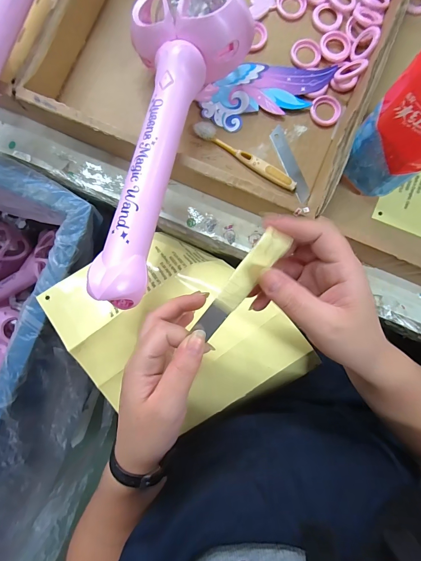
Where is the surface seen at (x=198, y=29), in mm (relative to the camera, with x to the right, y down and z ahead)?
(-12, -244, 290)

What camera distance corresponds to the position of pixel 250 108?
1.190 ft

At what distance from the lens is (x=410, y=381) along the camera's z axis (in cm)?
24.7

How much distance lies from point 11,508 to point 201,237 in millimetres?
432

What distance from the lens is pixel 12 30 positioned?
0.977 ft

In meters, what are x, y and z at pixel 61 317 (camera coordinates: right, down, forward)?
(-0.161, 0.040, 0.323)

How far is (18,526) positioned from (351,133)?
0.662m

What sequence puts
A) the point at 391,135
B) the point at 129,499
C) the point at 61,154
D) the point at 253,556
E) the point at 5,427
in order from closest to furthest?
the point at 253,556 → the point at 129,499 → the point at 391,135 → the point at 5,427 → the point at 61,154

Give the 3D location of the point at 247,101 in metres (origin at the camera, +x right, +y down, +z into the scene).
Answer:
(0.045, -0.217, 0.362)

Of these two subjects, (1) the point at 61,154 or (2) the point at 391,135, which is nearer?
(2) the point at 391,135

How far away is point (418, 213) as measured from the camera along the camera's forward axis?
0.360m

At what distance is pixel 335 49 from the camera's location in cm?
37.0

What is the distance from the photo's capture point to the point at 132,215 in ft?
0.825

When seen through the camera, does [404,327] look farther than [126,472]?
Yes

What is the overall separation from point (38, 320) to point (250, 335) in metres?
0.235

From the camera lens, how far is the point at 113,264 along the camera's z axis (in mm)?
241

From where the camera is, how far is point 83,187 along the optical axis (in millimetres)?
366

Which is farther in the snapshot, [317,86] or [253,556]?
[317,86]

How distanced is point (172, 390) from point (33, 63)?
37.0cm

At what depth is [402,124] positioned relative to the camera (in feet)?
0.822

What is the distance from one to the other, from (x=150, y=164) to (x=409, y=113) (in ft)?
0.713

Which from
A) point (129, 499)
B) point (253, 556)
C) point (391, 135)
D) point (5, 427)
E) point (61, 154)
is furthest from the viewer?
point (61, 154)

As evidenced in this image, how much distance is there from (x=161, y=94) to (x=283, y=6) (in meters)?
0.236
